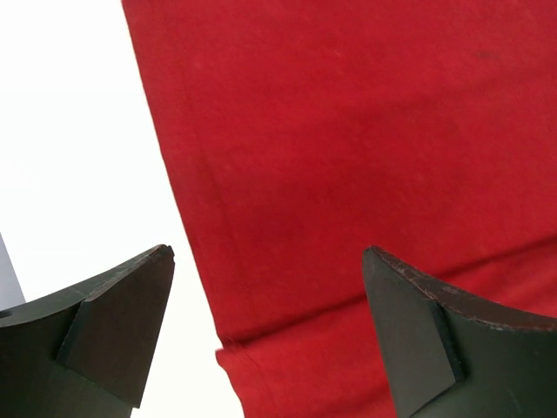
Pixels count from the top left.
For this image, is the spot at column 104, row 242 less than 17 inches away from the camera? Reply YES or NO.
YES.

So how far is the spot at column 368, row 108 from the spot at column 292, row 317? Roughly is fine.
6 inches.

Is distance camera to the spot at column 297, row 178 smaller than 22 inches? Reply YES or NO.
YES.

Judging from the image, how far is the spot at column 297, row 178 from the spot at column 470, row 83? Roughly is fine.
5 inches.

